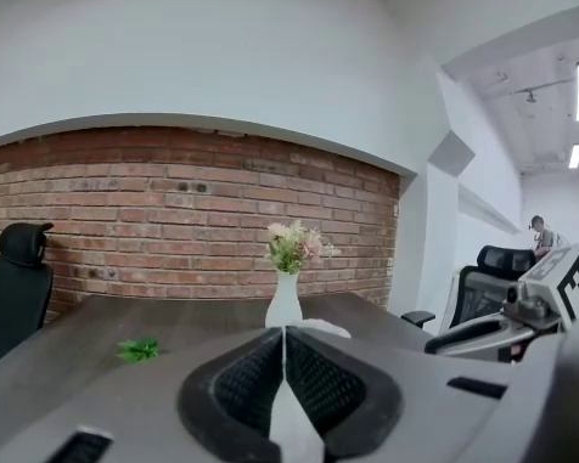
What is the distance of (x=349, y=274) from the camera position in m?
0.912

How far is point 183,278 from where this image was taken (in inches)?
24.69

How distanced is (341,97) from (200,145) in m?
0.630

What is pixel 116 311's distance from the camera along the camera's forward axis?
42.7cm

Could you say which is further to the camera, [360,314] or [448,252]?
[448,252]

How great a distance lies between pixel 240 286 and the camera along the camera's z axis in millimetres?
712

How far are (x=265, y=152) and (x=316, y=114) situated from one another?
256 mm

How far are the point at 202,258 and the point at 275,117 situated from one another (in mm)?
593

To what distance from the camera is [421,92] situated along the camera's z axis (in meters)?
0.794

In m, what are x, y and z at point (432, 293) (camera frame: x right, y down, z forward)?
(0.854, 0.359, 0.906)

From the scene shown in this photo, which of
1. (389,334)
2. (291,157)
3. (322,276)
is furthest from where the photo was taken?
(322,276)

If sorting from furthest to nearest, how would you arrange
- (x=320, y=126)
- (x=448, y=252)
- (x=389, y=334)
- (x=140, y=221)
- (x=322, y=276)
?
1. (x=448, y=252)
2. (x=322, y=276)
3. (x=320, y=126)
4. (x=140, y=221)
5. (x=389, y=334)

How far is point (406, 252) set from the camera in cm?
95.9

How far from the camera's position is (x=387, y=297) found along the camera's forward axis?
1.036m

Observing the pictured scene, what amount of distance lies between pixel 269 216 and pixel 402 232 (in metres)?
0.794

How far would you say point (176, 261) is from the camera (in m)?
0.618

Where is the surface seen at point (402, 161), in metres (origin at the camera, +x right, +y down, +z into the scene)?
(0.585, -0.370, 0.848)

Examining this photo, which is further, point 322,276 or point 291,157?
point 322,276

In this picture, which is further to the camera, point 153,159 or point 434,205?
point 434,205

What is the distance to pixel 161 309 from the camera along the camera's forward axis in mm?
518

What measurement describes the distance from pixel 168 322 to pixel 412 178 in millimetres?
1315

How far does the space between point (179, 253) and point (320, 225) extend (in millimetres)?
608

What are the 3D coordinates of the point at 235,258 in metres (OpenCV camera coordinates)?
(-0.215, 0.106, 0.703)
